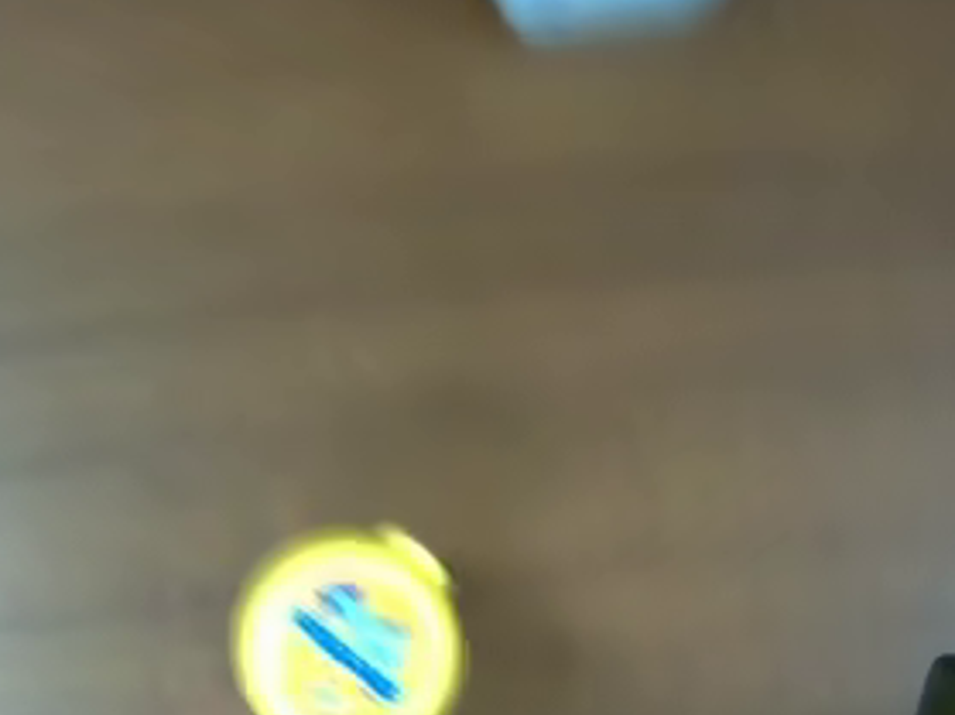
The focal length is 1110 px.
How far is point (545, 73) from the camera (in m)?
0.434
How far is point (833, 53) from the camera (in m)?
0.441
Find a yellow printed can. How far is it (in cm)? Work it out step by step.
Location: (350, 655)
Edge pixels: (234, 646), (463, 646)
Apparent size = 463 - 234 = 229 px
Physical size ≈ 5.8 cm
Distance from the camera = focal length * physical size / apparent size = 1110 * 5.8 / 229 = 28.1 cm
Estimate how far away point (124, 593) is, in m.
0.368
